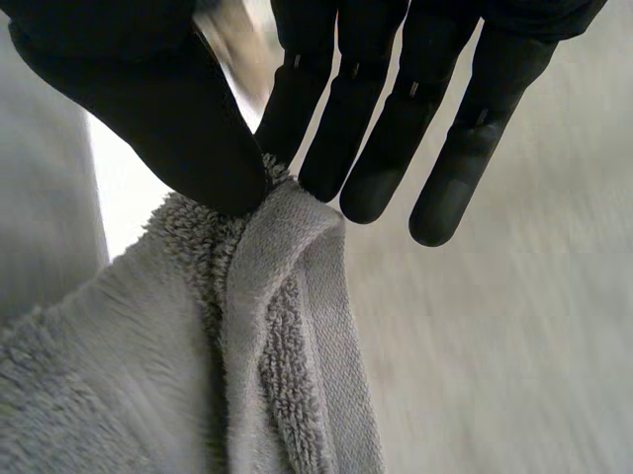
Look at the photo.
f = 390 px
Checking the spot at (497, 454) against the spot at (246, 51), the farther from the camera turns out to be the spot at (246, 51).
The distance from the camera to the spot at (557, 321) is 52.8 centimeters.
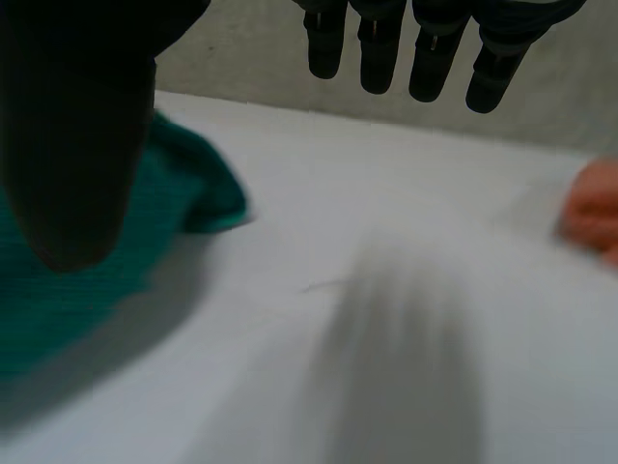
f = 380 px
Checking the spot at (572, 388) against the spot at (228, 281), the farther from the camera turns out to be the spot at (228, 281).
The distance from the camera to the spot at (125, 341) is 23.4 centimeters.
